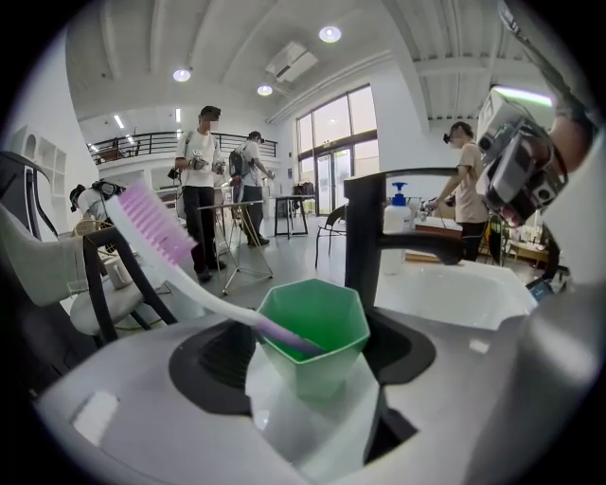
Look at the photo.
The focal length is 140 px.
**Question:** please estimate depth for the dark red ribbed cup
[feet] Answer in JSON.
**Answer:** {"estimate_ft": null}

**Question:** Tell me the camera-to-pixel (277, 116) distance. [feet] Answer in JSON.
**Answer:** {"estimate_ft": 15.6}

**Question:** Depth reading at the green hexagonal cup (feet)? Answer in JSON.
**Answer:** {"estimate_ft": 0.3}

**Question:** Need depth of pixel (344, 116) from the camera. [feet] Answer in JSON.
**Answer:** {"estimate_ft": 11.9}

